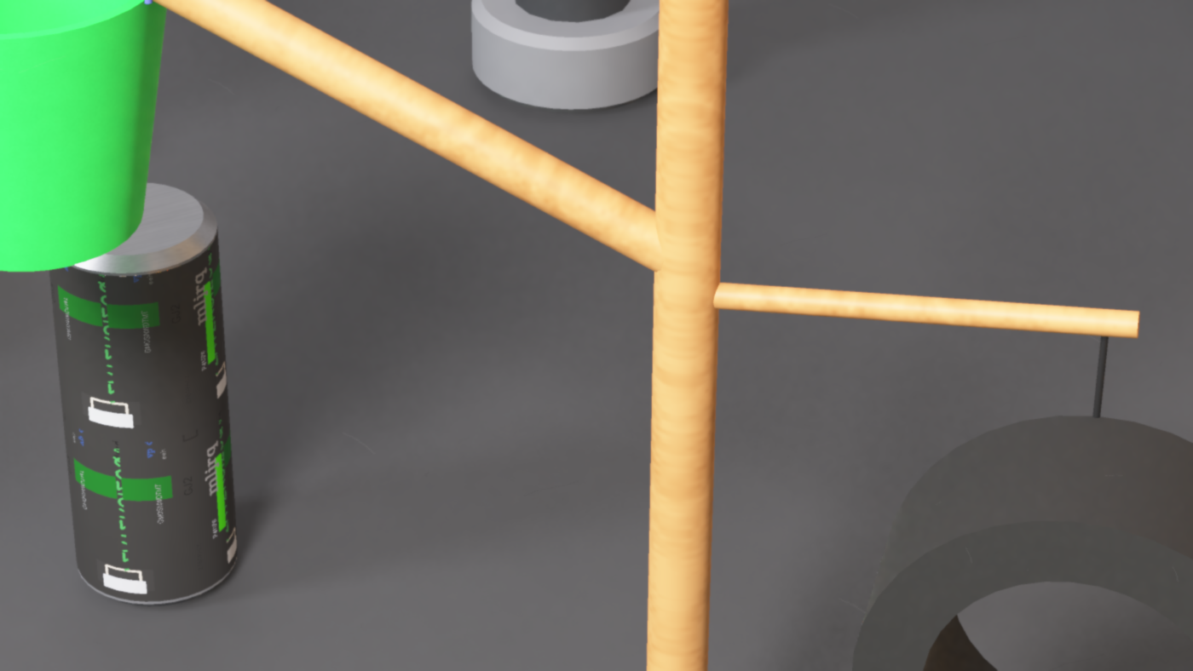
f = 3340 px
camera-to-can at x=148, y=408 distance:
104.7 cm
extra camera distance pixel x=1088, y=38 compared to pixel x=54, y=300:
39.6 cm
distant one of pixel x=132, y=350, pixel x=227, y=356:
Pixel x=227, y=356
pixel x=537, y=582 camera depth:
110.6 cm
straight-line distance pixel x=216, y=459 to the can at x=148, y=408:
3.7 cm
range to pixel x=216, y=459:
107.4 cm
